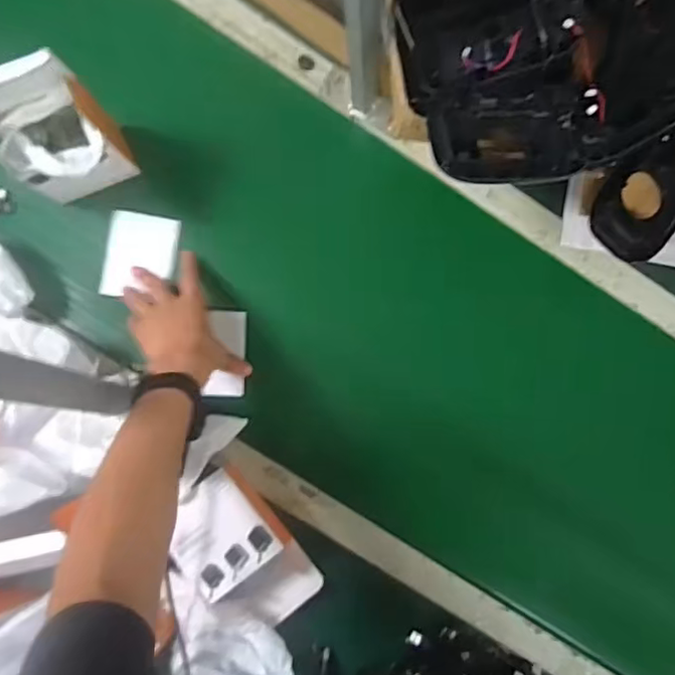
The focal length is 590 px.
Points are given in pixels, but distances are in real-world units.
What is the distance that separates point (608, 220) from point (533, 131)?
13.3 cm

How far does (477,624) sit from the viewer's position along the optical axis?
646 millimetres

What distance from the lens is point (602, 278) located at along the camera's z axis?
71.8 cm

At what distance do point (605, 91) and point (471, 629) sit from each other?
24.02 inches

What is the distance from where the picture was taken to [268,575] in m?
0.647

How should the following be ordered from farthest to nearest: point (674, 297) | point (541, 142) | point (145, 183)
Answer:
point (145, 183), point (674, 297), point (541, 142)

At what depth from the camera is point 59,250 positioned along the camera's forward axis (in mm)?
753

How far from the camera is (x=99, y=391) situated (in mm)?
627

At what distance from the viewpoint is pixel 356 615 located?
2.156 feet

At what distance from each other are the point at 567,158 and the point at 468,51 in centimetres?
14.6

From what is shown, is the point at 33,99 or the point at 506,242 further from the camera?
the point at 506,242

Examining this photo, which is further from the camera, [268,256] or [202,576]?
[268,256]

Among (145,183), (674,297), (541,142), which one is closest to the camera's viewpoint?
(541,142)

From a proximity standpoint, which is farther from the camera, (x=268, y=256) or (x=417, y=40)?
(x=268, y=256)

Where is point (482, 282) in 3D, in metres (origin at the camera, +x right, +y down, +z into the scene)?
(0.200, -0.068, 0.784)

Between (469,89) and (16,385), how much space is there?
1.690ft

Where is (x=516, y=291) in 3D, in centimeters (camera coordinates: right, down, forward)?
(24.2, -5.6, 76.8)

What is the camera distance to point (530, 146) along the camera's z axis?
60.3 centimetres

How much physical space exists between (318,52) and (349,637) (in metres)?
0.694

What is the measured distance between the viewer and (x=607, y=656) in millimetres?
635

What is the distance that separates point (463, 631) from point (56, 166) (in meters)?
0.645

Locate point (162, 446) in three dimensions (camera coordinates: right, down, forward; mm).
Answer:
(-134, 92, 487)

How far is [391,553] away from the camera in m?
0.669
